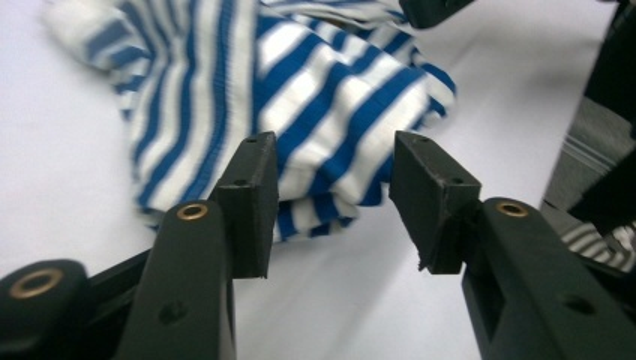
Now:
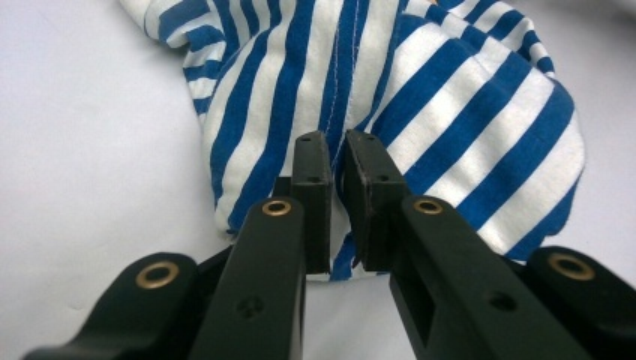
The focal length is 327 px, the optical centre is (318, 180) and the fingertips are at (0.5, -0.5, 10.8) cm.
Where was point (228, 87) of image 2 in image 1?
[149, 95]
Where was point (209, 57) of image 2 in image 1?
[132, 73]
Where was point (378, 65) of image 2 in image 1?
[248, 52]
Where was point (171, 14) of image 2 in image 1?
[97, 41]
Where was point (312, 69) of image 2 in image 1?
[202, 67]
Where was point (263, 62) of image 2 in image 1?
[171, 69]
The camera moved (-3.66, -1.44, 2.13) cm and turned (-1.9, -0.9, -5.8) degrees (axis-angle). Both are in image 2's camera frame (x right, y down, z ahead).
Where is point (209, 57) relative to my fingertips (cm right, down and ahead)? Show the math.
Same point in image 1: (132, 73)
Lens distortion: small
With the camera's turn undone = (132, 73) rotated by (1.9, 0.9, 5.8) degrees = (149, 44)
Disparity in x = 149 − 209 = -60 px
Pixels from centre = 149 − 318 = -169 px
Depth = (focal length × move right − pixels from centre × move ahead) / disparity = (327 × (-3.66) − (-169) × 2.13) / (-60) = (-1196.82 − (-359.97)) / (-60) = -836.85 / (-60) = 13.9 cm
Right of the camera = (x − centre x) × depth / focal length = (209 − 318) × 13.9 / 327 = -4.6 cm
Down from the camera = (y − centre y) × depth / focal length = (57 − 180) × 13.9 / 327 = -5.2 cm
Offset = (right, down, depth) − fingertips = (-4.6, -5.2, 13.9) − (0.5, -0.5, 10.8) = (-5.1, -4.7, 3.1) cm
Between the fingers? no
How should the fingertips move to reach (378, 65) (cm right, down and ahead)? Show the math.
Same point in image 1: (248, 52)
Lens distortion: small
With the camera's turn undone = (248, 52) rotated by (1.9, 0.9, 5.8) degrees = (266, 33)
Disparity in x = 266 − 378 = -112 px
Pixels from centre = 266 − 318 = -52 px
Depth = (focal length × move right − pixels from centre × move ahead) / disparity = (327 × (-3.66) − (-52) × 2.13) / (-112) = (-1196.82 − (-110.76)) / (-112) = -1086.06 / (-112) = 9.7 cm
Right of the camera = (x − centre x) × depth / focal length = (378 − 318) × 9.7 / 327 = 1.8 cm
Down from the camera = (y − centre y) × depth / focal length = (65 − 180) × 9.7 / 327 = -3.4 cm
Offset = (right, down, depth) − fingertips = (1.8, -3.4, 9.7) − (0.5, -0.5, 10.8) = (1.3, -2.9, -1.1) cm
Between the fingers? no
